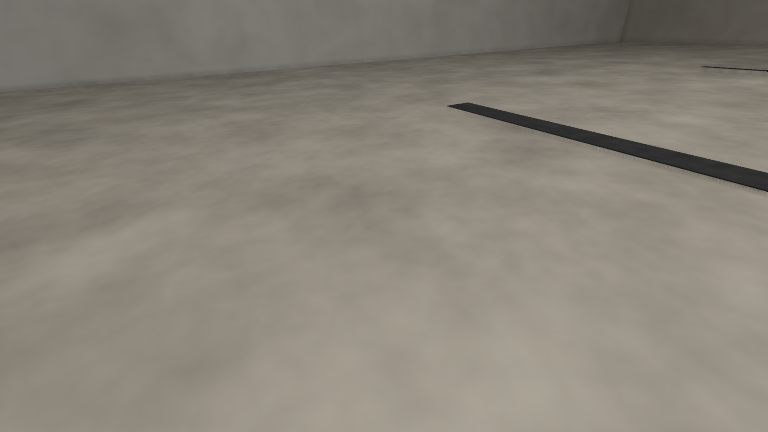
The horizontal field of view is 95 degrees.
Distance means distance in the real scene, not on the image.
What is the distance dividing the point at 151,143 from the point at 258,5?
2.305m

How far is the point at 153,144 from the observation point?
118.4 cm

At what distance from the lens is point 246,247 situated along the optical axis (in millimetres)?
608

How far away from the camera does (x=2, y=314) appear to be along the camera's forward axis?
479 mm

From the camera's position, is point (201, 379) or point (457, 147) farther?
point (457, 147)

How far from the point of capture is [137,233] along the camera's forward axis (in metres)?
0.662

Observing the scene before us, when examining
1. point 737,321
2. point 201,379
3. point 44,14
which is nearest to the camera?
point 201,379

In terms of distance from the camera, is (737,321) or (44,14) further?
(44,14)

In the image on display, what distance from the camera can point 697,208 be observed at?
2.233 feet

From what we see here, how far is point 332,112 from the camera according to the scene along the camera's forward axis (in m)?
1.538

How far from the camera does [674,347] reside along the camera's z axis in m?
0.398

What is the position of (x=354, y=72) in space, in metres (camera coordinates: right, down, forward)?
(-0.235, -1.142, 2.819)

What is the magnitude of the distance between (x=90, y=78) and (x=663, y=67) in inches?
163.52

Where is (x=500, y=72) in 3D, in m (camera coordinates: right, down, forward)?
(0.837, -1.031, 2.545)

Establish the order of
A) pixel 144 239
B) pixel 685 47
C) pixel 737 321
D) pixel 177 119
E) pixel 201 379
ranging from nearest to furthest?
pixel 201 379
pixel 737 321
pixel 144 239
pixel 177 119
pixel 685 47

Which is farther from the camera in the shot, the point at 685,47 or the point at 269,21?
the point at 685,47

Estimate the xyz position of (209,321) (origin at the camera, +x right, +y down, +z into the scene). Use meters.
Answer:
(-0.225, 0.136, 0.456)

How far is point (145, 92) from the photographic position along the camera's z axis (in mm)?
2218

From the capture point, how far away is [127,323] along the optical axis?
0.457m

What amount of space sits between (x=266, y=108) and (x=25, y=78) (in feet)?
7.022

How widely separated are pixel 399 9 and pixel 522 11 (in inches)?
66.91

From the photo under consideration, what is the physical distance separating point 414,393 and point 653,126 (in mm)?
1300

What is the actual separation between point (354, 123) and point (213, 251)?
87.7cm
